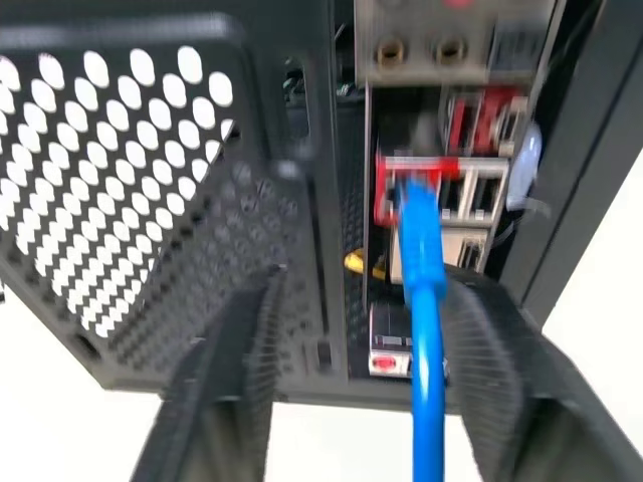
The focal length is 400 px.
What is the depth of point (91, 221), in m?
0.14
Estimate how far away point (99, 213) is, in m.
0.14
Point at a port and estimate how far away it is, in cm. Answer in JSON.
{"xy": [487, 188], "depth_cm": 10.3}
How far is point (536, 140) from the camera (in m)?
0.10
